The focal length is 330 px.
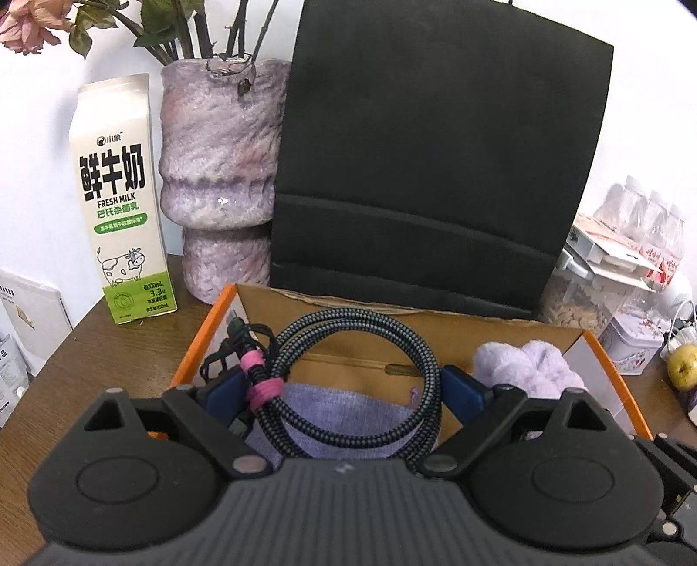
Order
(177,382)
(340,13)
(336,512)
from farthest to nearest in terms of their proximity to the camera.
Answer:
(340,13), (177,382), (336,512)

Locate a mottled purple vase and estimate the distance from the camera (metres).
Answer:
[218, 174], 0.231 metres

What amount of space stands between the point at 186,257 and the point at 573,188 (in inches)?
14.44

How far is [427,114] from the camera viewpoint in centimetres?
21.2

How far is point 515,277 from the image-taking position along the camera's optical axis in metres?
0.26

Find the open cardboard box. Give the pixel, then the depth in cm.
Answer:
(479, 331), 25.3 cm

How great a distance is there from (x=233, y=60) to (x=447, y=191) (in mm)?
195

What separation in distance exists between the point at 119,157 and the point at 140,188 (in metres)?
0.03

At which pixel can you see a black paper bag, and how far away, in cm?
[435,152], 22.6 cm

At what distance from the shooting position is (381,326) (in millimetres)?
160

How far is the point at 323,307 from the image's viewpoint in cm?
25.0

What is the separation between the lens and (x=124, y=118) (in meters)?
0.18

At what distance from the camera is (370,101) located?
8.36 inches

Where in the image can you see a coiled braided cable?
[348, 344]

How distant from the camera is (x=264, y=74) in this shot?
201mm

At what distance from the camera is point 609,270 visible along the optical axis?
231mm

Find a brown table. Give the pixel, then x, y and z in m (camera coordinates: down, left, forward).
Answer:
(87, 357), at (0.064, 0.245, 0.231)

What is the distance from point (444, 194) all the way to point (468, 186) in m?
0.02

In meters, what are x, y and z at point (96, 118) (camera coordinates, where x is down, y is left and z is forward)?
(-0.137, 0.199, 0.173)

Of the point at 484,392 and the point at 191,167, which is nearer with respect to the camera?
the point at 484,392

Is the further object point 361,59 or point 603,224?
point 603,224

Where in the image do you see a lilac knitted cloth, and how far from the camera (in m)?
(348,418), 0.214 m

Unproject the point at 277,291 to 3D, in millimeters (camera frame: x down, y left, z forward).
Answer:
(1, 52, 244)
